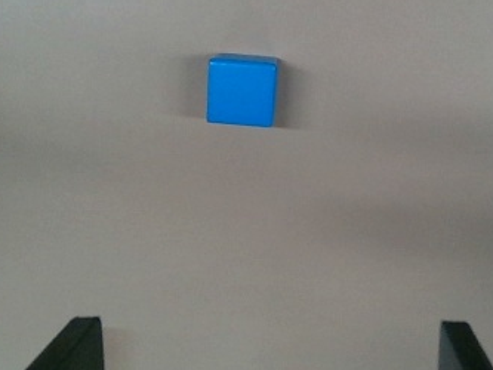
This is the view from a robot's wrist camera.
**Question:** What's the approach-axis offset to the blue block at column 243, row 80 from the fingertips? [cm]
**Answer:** 27.6

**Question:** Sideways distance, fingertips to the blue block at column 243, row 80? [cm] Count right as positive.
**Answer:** -4.0

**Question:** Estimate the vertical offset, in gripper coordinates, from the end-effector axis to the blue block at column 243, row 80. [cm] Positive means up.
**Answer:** 6.3

